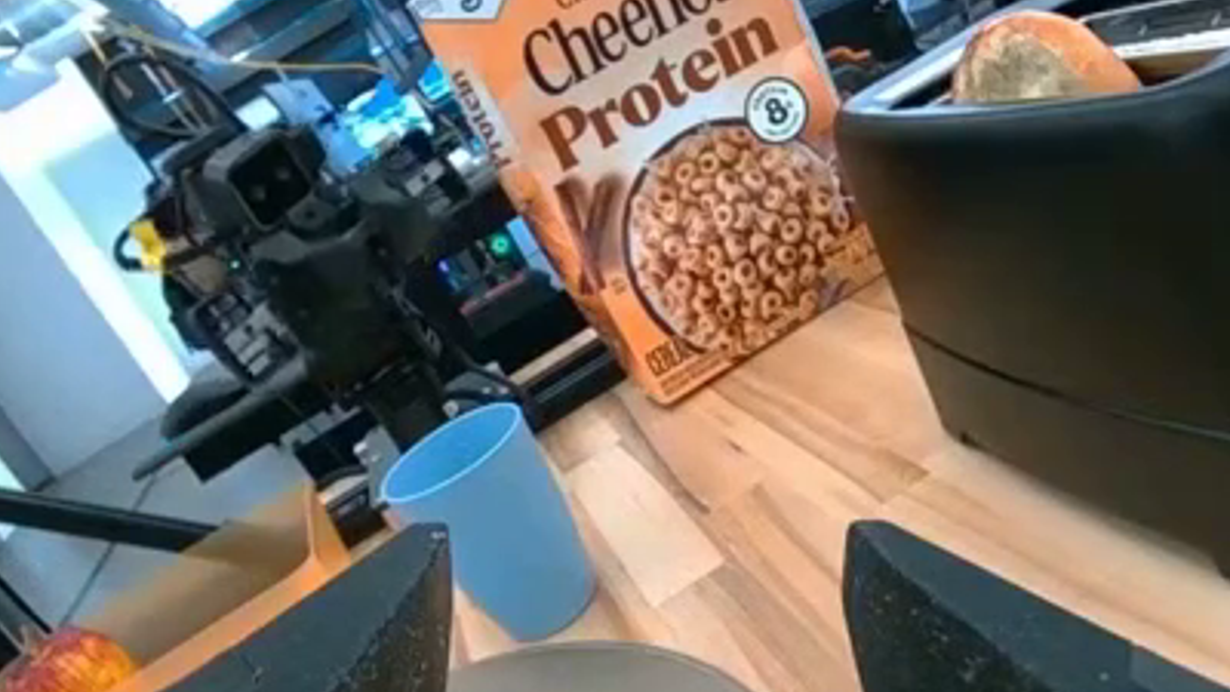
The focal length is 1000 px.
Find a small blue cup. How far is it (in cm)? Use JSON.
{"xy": [472, 484], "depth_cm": 46.7}
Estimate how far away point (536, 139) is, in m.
0.585
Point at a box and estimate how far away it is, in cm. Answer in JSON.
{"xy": [616, 32], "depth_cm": 58.4}
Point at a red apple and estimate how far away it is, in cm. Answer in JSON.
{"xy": [75, 662], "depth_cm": 60.1}
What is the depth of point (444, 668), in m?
0.100
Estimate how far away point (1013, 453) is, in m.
0.409
